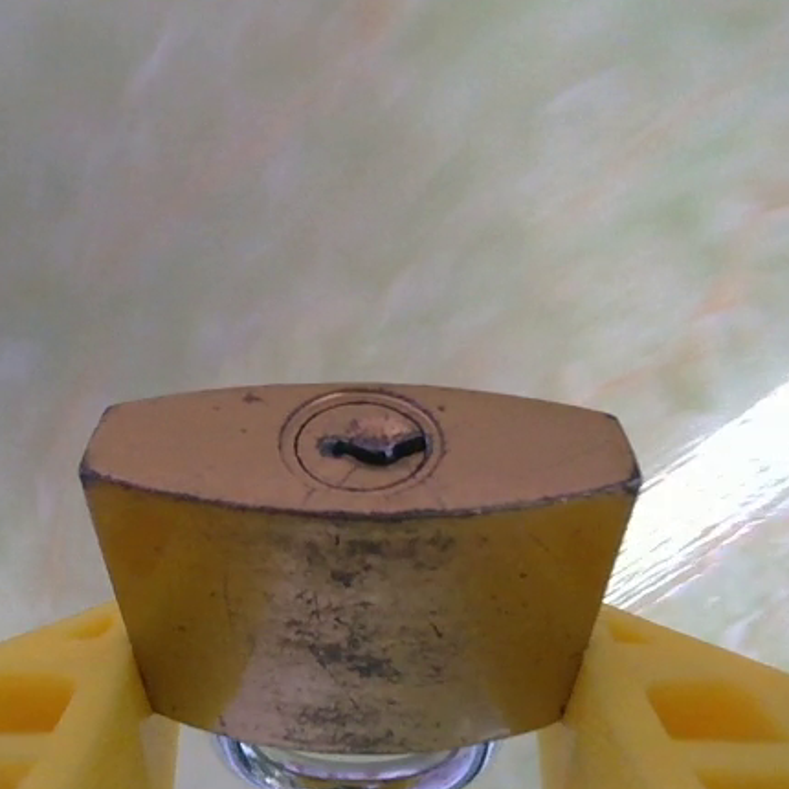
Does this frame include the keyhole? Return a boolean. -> true
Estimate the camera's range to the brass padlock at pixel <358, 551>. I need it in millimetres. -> 59 mm
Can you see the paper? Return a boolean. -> false
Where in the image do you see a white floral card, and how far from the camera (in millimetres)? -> I'd need a view that shows the white floral card, and this one doesn't.
